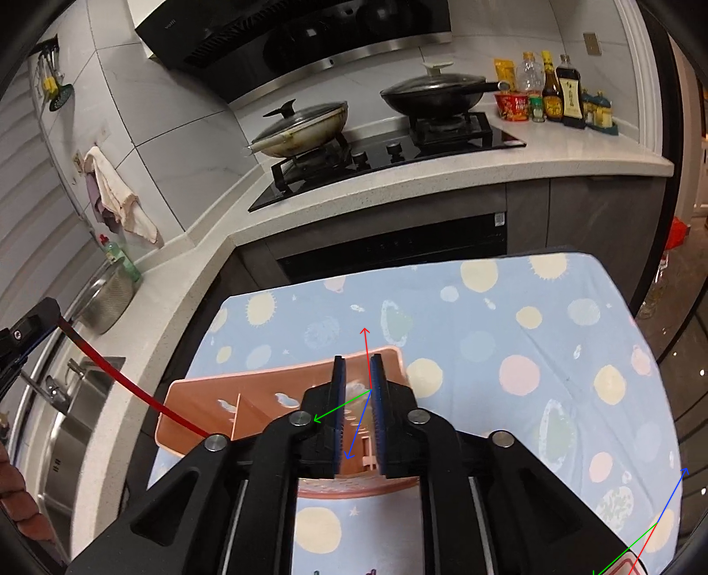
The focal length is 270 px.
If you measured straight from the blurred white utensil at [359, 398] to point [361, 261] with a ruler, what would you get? Around 530 mm.
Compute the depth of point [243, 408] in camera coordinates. Around 186 mm.
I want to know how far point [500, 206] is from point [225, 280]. Around 674 mm.
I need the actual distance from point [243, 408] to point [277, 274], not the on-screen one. Around 591 mm.
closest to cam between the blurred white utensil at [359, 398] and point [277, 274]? The blurred white utensil at [359, 398].
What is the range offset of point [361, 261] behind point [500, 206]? Around 153 mm.
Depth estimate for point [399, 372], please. Around 149 mm.
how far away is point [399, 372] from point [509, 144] Around 645 mm.
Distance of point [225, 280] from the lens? Around 622 mm.
